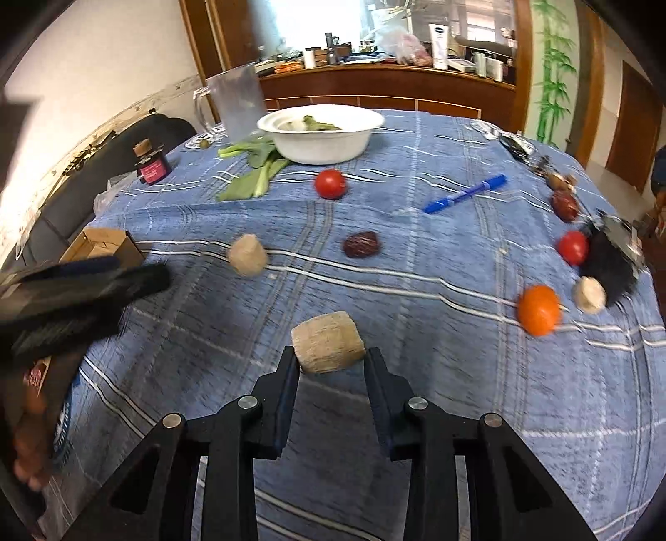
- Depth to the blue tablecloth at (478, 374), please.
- Its depth is about 12.0 cm.
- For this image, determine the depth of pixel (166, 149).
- 97.3 cm or so.
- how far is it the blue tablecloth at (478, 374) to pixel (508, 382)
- Best guess: 2.1 cm.
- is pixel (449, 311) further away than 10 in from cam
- No.
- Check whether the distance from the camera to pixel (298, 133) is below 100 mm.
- No.
